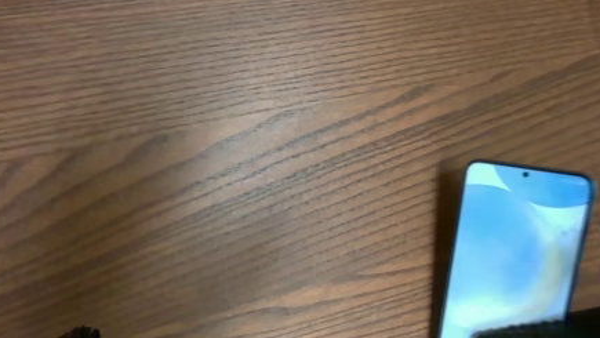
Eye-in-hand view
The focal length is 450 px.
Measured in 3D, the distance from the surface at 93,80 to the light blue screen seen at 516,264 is 29 cm.
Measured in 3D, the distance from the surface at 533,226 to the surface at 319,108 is 16 cm.
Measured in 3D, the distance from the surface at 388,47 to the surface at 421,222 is 13 cm.
